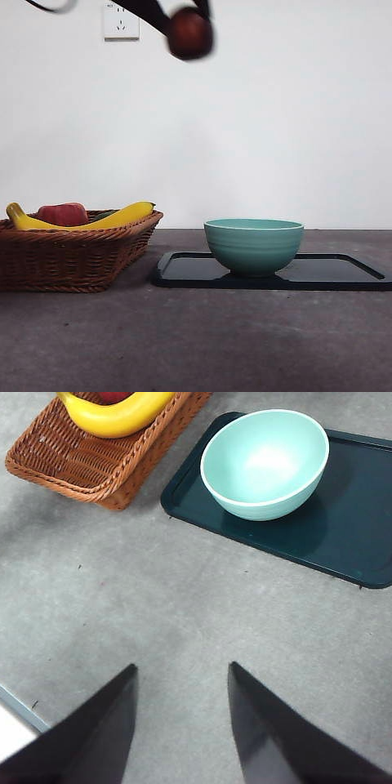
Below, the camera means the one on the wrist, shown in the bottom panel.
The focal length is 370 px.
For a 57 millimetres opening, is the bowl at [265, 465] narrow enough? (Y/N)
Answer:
N
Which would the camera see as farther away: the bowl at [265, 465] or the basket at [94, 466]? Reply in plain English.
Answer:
The basket lies farther out.
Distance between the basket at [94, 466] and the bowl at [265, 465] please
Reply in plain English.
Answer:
I get 234 millimetres.
